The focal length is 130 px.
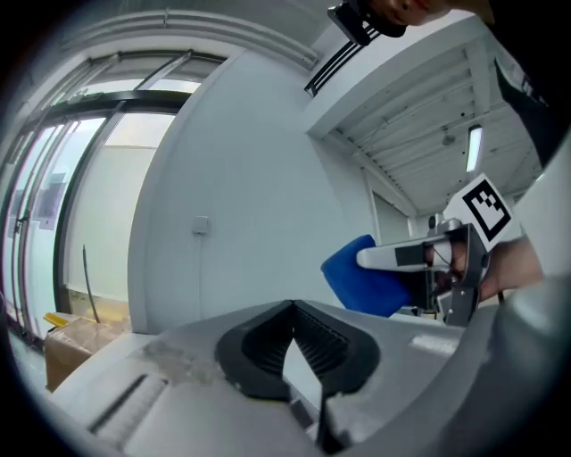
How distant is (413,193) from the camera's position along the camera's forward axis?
2518mm

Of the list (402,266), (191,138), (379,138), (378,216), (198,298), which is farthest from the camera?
(378,216)

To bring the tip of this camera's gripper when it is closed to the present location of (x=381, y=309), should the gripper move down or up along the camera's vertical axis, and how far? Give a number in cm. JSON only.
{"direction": "down", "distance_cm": 3.9}

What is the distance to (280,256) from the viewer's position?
0.846 meters

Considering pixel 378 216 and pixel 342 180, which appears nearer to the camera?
pixel 342 180

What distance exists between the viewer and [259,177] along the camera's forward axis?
0.863 meters

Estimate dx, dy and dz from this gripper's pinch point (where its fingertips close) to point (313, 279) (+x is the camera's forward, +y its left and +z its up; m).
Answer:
(0.827, -0.163, -0.287)

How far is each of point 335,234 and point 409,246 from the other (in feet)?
3.528

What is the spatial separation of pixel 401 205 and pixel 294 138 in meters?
3.190

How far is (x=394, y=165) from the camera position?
72.23 inches

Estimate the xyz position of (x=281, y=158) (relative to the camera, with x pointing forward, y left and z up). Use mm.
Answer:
(990, 66, 586)

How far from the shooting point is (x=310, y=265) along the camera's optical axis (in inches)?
37.30

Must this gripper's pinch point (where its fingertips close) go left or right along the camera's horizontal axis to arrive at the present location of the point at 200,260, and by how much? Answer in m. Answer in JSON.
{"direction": "left", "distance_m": 0.466}

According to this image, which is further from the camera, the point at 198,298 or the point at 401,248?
the point at 198,298

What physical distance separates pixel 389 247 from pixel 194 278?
0.771 m

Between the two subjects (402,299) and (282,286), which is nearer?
(402,299)

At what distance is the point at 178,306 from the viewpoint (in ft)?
1.663

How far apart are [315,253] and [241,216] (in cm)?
58.4

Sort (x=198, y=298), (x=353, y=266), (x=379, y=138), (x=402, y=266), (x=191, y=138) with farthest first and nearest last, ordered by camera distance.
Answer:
(x=379, y=138)
(x=191, y=138)
(x=198, y=298)
(x=353, y=266)
(x=402, y=266)

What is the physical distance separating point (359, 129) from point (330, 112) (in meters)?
0.628

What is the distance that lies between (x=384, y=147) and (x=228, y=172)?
6.839ft

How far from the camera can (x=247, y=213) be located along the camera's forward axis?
30.96 inches

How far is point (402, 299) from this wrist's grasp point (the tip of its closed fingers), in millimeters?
135

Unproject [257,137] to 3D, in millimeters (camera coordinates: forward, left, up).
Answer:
(909, 251, 734)

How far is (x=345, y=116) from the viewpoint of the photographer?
0.992 meters

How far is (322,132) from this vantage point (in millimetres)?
1203

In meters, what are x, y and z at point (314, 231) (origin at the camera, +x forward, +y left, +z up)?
(1.028, -0.189, 0.007)
